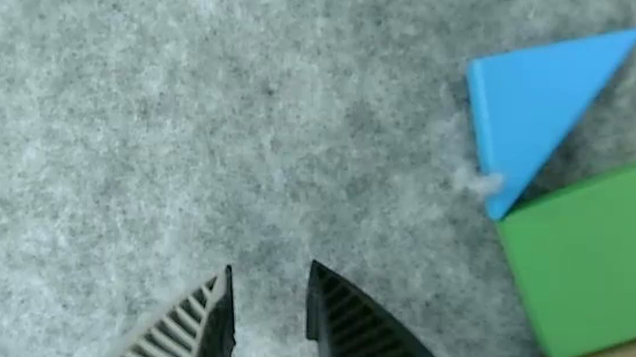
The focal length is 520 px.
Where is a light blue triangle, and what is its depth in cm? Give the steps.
Position in the image: (528, 113)
Edges: (483, 58), (572, 127)
Span in pixels = √((572 - 483)² + (127 - 58)²) = 113 px
True span ≈ 2.3 cm
Depth = focal length · true span / span in pixels = 520 · 2.3 / 113 = 10.6 cm
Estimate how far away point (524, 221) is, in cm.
11.3
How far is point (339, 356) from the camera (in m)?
0.097
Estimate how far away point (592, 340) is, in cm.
11.5
